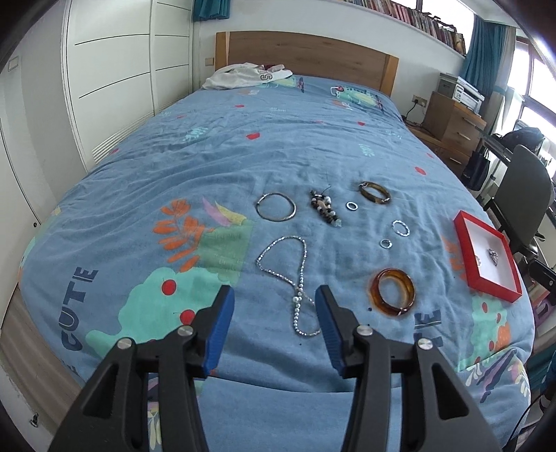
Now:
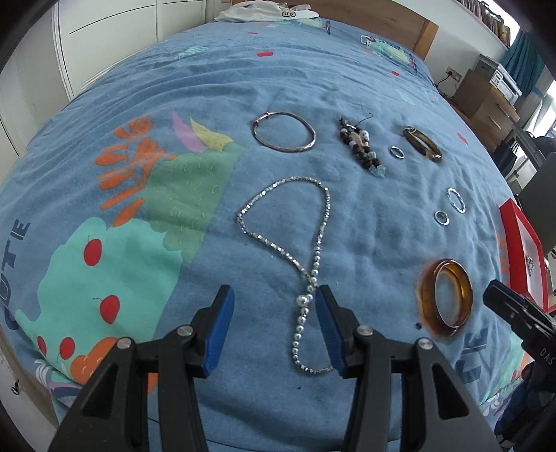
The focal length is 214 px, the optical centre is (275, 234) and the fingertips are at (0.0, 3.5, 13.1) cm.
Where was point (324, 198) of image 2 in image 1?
[302, 246]
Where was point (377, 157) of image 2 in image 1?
[335, 214]
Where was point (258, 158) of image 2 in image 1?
[263, 227]
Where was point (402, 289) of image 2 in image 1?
[356, 290]
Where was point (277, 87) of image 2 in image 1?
[267, 173]
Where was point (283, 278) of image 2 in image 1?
[284, 289]
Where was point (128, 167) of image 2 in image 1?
[182, 235]
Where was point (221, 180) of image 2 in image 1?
[244, 243]
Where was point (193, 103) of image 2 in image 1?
[215, 190]
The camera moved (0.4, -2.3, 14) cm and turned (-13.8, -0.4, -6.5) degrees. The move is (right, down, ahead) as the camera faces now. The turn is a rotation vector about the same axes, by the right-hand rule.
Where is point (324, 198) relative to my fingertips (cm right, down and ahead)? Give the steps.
Same point in image 1: (302, 246)
Lens distortion: small
Corrected for the turn = (302, 246) rotated by (13.8, 0.4, 6.5) degrees = (305, 197)
Parallax in x = 305 - 324 = -19 px
Pixels from centre = 305 - 275 = 30 px
Depth = (focal length * move right - pixels from centre * move ahead) / parallax = (214 * 0.4 - 30 * 14) / (-19) = (85.6 - 420) / (-19) = -334.4 / (-19) = 17.6 cm
Right of the camera ~ 4.2 cm
Down from the camera ~ -3.1 cm
From the fingertips = (right, down, depth) - fingertips = (4.2, -3.1, 17.6) - (0.0, 3.5, 13.1) = (4.2, -6.6, 4.5) cm
Between the fingers? no
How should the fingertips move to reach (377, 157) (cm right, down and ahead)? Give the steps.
Same point in image 1: (335, 214)
Lens distortion: too large to triangulate
Estimated depth ~ 21.5 cm
Right of the camera ~ 11.7 cm
Down from the camera ~ -8.8 cm
From the fingertips = (right, down, depth) - fingertips = (11.7, -8.8, 21.5) - (0.0, 3.5, 13.1) = (11.7, -12.3, 8.4) cm
Between the fingers? no
